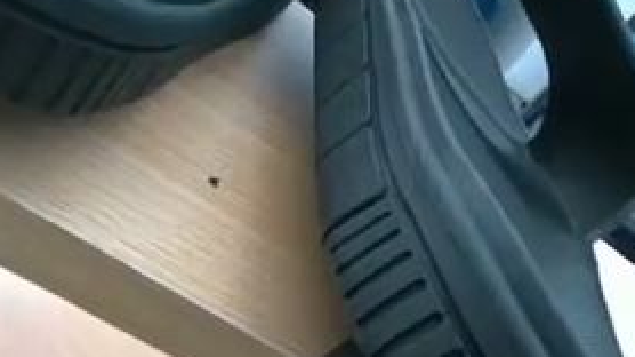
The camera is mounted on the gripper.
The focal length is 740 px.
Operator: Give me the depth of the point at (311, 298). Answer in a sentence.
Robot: The estimated depth of the point at (311, 298) from the camera is 5.5in.
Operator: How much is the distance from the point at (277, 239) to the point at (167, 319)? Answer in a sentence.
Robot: A string stretched from the point at (277, 239) to the point at (167, 319) would measure 1.4in.
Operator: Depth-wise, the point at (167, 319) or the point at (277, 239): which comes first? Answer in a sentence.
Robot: In the comparison between the point at (167, 319) and the point at (277, 239), the closer to the camera is the point at (167, 319).
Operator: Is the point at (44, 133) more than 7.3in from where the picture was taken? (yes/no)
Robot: no
